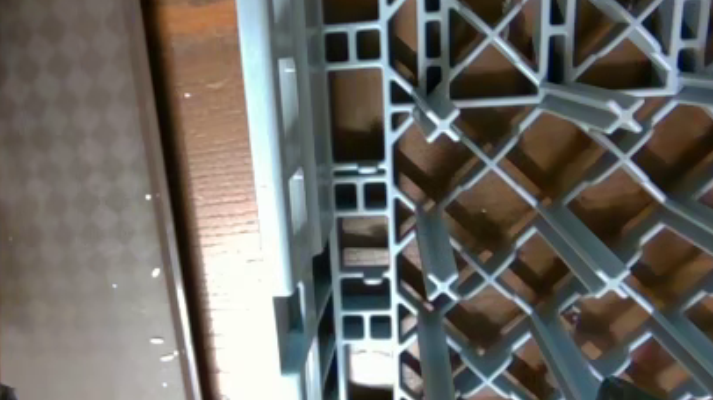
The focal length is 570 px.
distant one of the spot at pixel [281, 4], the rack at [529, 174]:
rack at [529, 174]
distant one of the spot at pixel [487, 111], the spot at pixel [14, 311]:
spot at pixel [14, 311]
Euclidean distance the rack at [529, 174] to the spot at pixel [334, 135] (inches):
4
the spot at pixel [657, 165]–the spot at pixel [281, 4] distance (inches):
7
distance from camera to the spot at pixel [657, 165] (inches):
11
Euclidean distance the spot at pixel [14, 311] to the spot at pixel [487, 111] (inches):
11
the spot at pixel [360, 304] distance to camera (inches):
11
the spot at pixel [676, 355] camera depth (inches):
10
